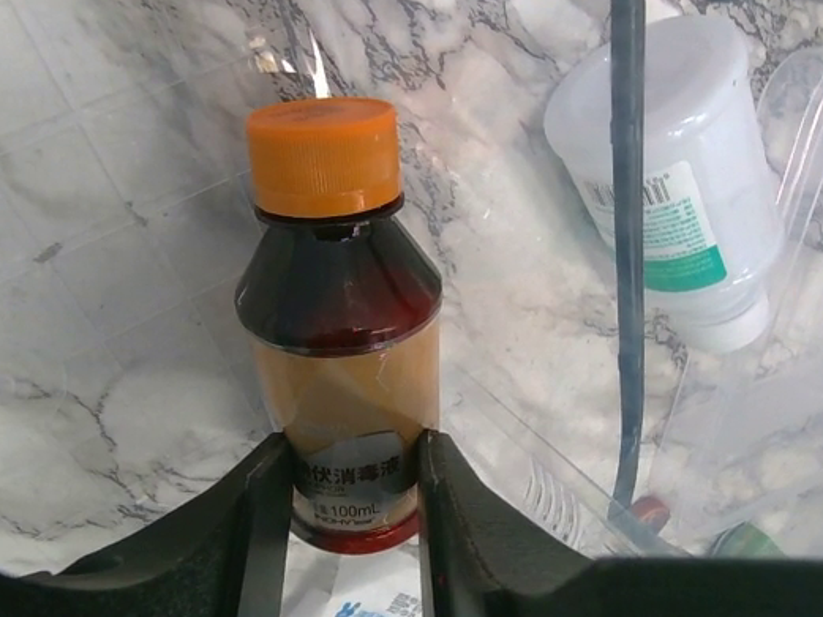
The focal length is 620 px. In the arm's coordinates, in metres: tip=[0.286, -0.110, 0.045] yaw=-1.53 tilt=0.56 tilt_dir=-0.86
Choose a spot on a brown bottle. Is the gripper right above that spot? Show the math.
Brown bottle: pixel (338, 297)
Going straight down, the gripper lands at: (355, 446)
Offset right in the image ≈ -0.007 m
Offset up in the image ≈ 0.046 m
Image right, in the arm's axes = (cos(yaw), sin(yaw)) = (cos(-1.53), sin(-1.53)) = (0.041, -0.999)
Image up, in the arm's axes = (-sin(yaw), cos(yaw)) = (0.999, 0.041)
Move = offset right × image right + offset up × image up = -0.007 × (0.041, -0.999) + 0.046 × (0.999, 0.041) = (0.046, 0.009) m
Target = tip + move = (0.286, -0.110) + (0.046, 0.009) = (0.332, -0.101) m
Length of the move = √(0.046² + 0.009²) = 0.047 m
Lined up (within 0.02 m)? 0.047 ≥ 0.02, so no
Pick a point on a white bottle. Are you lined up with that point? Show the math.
White bottle: pixel (711, 220)
Going straight down, the gripper lands at: (355, 446)
Offset right in the image ≈ 0.091 m
Offset up in the image ≈ 0.047 m
Image right, in the arm's axes = (cos(yaw), sin(yaw)) = (cos(-1.53), sin(-1.53)) = (0.041, -0.999)
Image up, in the arm's axes = (-sin(yaw), cos(yaw)) = (0.999, 0.041)
Move = offset right × image right + offset up × image up = 0.091 × (0.041, -0.999) + 0.047 × (0.999, 0.041) = (0.051, -0.089) m
Target = tip + move = (0.286, -0.110) + (0.051, -0.089) = (0.337, -0.199) m
Length of the move = √(0.051² + (-0.089)²) = 0.103 m
Lined up (within 0.02 m)? 0.103 ≥ 0.02, so no
